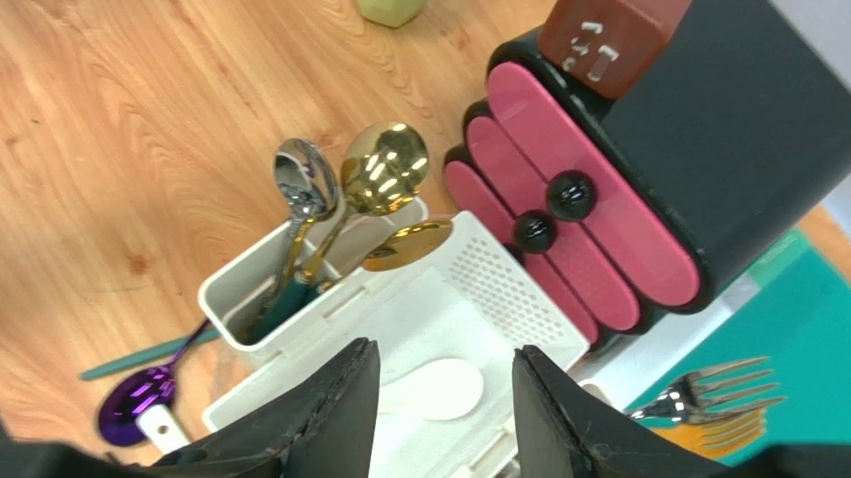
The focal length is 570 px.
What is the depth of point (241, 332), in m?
0.318
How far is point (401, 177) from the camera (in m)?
0.264
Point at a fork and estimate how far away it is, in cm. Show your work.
Position in the image: (687, 403)
Edge pixels: (698, 370), (711, 421)
Apparent span = √((711 - 698)² + (421 - 370)²) = 53 px
Actual span ≈ 2.6 cm
Distance from the camera = focal length · actual span / apparent span = 570 · 2.6 / 53 = 28.0 cm
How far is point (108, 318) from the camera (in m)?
0.390
